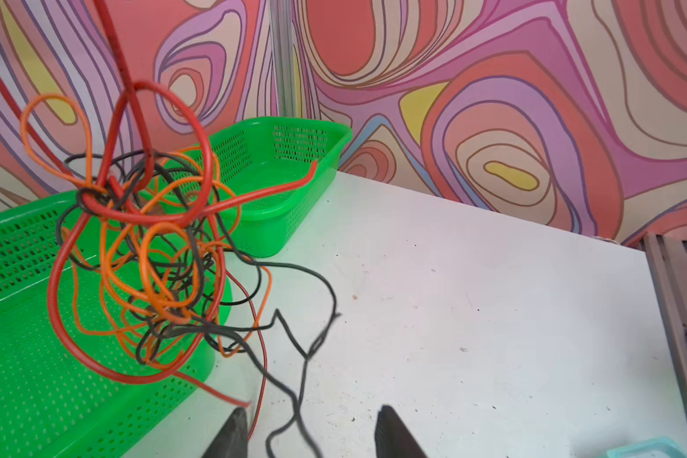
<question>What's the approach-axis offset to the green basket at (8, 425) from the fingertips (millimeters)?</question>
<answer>Approximately 119 millimeters</answer>
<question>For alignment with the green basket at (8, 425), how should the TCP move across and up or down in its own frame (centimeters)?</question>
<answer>Left by 28.6 centimeters, down by 17.1 centimeters</answer>
